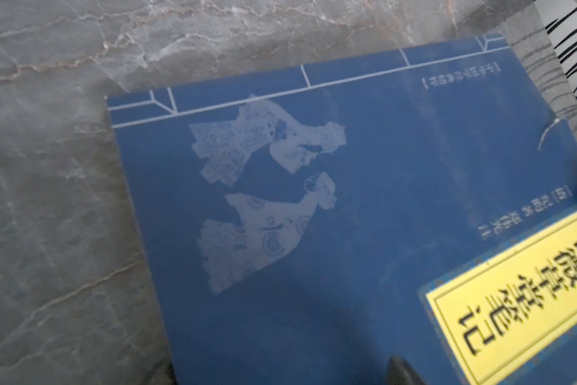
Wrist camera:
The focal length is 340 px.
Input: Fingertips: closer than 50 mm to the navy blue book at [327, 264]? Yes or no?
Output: yes
